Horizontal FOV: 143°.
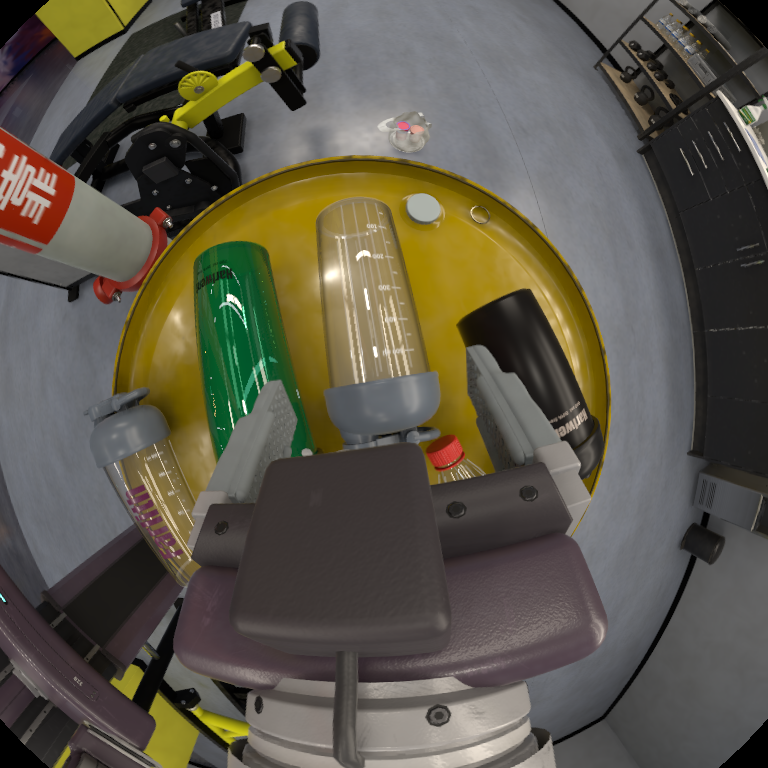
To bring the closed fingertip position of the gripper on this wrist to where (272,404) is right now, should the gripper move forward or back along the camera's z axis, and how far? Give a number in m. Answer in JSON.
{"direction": "back", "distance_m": 0.020}

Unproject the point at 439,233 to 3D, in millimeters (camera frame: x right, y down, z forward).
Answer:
(57, -154, 285)

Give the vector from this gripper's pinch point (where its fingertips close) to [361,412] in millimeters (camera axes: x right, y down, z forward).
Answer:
(-11, 18, 44)

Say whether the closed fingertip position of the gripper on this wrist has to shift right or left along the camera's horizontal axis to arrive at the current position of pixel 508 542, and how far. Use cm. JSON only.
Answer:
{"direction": "right", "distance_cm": 3.1}

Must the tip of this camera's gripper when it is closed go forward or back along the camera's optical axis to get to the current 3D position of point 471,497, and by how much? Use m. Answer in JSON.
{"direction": "back", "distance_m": 0.092}

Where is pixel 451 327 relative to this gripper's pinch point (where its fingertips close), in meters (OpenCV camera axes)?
(0.070, -0.056, 0.134)

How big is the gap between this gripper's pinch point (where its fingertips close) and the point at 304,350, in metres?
0.147

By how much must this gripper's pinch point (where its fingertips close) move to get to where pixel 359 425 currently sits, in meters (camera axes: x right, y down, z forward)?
(-0.012, 0.027, 0.049)

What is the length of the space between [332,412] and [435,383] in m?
0.078

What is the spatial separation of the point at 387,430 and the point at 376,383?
0.035 metres

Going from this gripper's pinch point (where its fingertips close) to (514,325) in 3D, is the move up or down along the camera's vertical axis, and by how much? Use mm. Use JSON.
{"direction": "up", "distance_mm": 46}

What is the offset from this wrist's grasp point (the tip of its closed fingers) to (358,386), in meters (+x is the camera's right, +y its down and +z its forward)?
(-0.013, 0.001, 0.043)

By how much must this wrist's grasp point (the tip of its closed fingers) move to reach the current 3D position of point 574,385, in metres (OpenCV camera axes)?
(0.161, 0.000, 0.061)

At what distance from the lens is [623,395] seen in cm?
126.4

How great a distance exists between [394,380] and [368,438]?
54 mm

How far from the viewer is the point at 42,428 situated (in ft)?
3.360

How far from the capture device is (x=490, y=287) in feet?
0.960

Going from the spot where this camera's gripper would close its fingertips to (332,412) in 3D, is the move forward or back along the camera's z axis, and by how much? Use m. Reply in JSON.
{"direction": "forward", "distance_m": 0.061}

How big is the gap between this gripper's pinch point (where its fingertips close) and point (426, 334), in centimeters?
14.8

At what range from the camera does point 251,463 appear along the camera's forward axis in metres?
0.105
